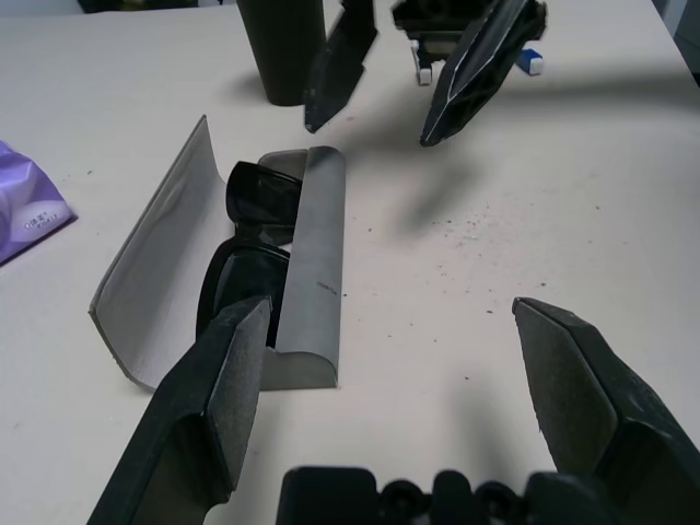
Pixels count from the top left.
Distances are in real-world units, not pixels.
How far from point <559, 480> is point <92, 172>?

37.9 centimetres

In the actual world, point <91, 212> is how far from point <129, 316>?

15.9 centimetres

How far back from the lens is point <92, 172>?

33.8 centimetres

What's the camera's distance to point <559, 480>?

5.9 centimetres

